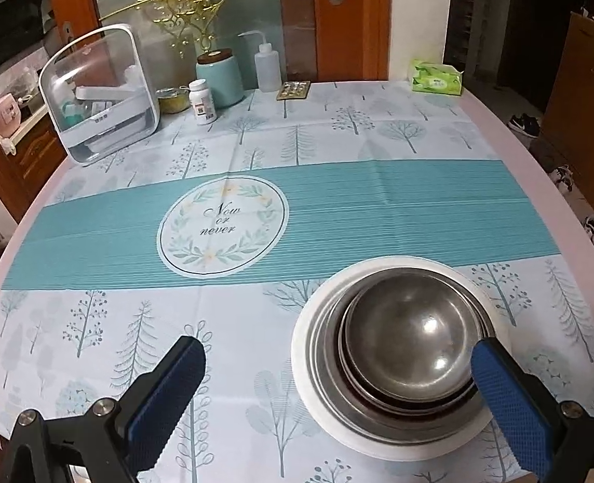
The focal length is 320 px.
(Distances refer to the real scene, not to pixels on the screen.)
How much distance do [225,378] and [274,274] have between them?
140 mm

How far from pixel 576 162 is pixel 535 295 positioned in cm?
187.2

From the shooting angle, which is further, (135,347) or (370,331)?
(135,347)

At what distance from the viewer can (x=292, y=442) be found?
0.257m

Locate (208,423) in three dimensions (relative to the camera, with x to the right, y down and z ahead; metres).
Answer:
(-0.094, 0.180, 0.276)

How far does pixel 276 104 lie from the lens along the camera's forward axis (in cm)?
70.7

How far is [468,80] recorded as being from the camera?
8.345 ft

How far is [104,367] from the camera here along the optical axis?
1.059ft

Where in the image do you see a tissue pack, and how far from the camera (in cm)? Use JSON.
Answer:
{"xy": [435, 76], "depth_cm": 68.2}

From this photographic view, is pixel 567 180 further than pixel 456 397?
Yes

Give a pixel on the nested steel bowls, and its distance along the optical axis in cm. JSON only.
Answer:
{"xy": [409, 338], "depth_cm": 23.6}

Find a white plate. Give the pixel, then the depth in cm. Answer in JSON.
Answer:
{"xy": [303, 384], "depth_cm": 27.9}

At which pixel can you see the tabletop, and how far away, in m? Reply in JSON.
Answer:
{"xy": [389, 188], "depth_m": 0.471}

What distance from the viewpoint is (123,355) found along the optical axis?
13.09 inches

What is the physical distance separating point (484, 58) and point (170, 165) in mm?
3321

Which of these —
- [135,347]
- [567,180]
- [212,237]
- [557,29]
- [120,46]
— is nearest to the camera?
[135,347]

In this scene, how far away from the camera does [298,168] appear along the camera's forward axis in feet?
1.724

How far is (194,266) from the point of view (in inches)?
16.19

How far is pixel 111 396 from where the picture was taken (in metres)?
0.298

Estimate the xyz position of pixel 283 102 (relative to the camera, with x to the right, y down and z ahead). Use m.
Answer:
(-0.038, -0.332, 0.712)

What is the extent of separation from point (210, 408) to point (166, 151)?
1.739 ft
